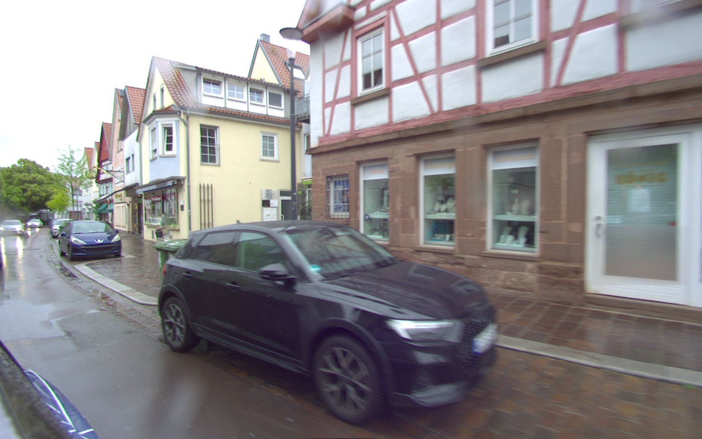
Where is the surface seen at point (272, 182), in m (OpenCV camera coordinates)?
(-3.97, -1.91, 19.92)

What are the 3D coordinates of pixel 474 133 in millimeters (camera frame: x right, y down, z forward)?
(2186, -1398, 6195)

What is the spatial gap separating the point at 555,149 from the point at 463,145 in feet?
4.79

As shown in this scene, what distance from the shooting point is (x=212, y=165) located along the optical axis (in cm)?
1969

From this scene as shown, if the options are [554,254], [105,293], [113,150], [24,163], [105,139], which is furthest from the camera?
[24,163]

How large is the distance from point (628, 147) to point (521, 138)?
134cm

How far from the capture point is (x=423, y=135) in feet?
22.6

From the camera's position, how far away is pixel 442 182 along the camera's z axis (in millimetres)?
7528

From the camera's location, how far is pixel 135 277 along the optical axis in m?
9.72

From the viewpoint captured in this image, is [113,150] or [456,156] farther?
[113,150]

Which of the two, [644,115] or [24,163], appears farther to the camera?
[24,163]

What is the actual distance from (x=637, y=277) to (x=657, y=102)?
216cm

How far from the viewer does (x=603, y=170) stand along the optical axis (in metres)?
5.03

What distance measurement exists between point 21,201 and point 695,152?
9390 centimetres

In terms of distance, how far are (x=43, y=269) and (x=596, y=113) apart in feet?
50.6

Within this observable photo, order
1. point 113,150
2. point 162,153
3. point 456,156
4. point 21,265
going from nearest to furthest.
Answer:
1. point 456,156
2. point 21,265
3. point 162,153
4. point 113,150

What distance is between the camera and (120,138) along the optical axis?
97.3 feet

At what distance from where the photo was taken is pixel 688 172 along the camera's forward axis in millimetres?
4671

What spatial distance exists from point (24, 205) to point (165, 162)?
77620 mm

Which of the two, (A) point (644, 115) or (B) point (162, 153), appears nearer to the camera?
(A) point (644, 115)

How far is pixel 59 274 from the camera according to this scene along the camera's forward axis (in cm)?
1104

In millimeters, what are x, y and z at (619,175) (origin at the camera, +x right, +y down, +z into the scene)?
(3878, -584, 5160)

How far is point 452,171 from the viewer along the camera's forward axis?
6698mm
